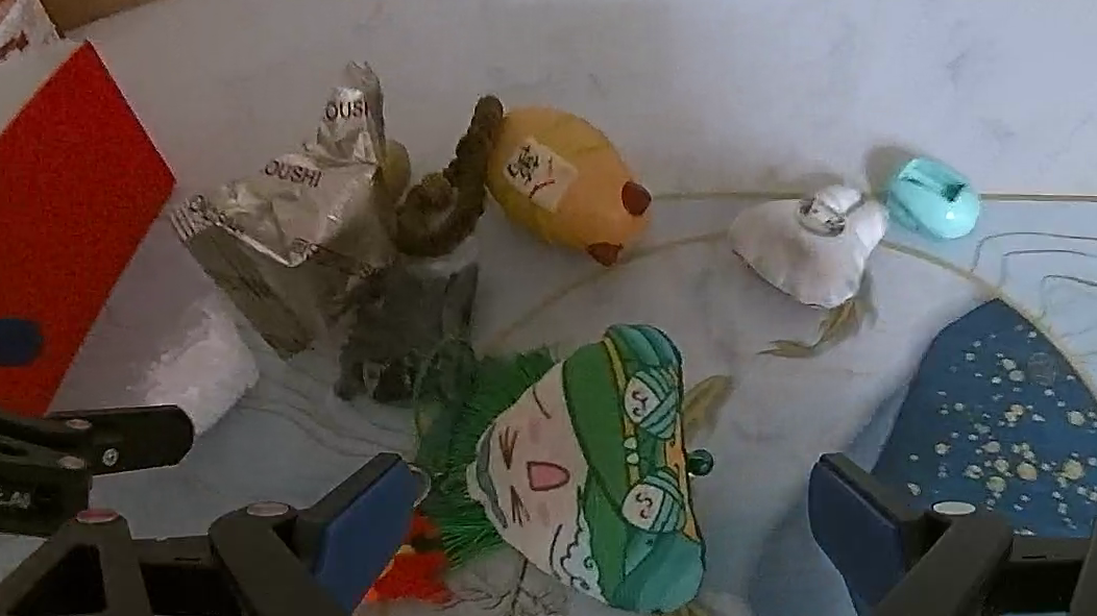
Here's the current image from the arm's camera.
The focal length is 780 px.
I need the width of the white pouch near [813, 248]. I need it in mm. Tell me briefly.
Something like 48 millimeters.
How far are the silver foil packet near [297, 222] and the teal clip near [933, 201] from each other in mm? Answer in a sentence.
I get 229 millimeters.
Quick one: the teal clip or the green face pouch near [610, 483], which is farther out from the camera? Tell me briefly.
the teal clip
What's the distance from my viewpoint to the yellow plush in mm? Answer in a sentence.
Its depth is about 279 millimeters.
